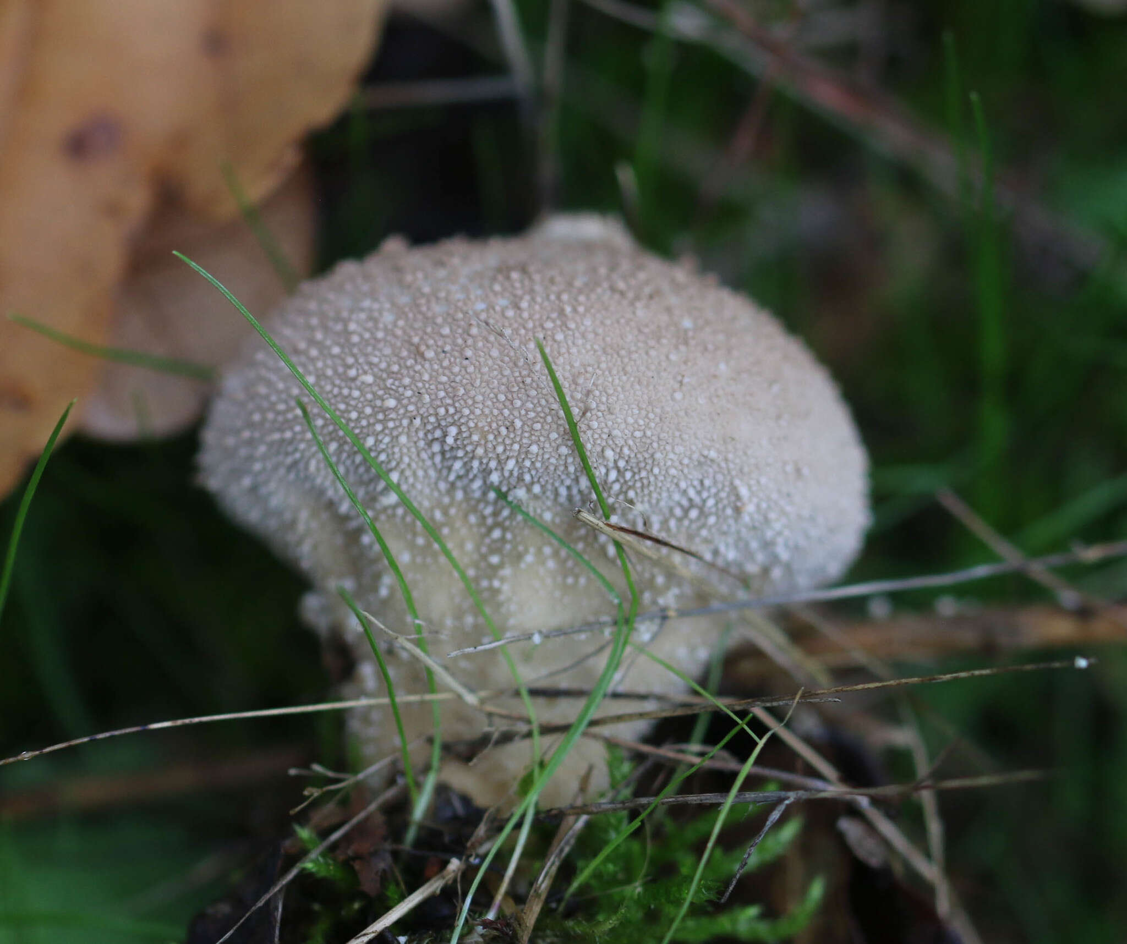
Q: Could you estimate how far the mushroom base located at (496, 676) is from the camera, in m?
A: About 0.08 meters
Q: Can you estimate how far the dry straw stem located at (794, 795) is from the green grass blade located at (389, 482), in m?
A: About 0.03 meters
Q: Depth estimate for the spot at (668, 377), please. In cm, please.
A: About 8 centimeters
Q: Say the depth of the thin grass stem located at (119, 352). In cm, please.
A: About 9 centimeters
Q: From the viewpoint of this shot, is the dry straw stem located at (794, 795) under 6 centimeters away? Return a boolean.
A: False
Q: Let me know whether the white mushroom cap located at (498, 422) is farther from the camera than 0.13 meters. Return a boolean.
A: False
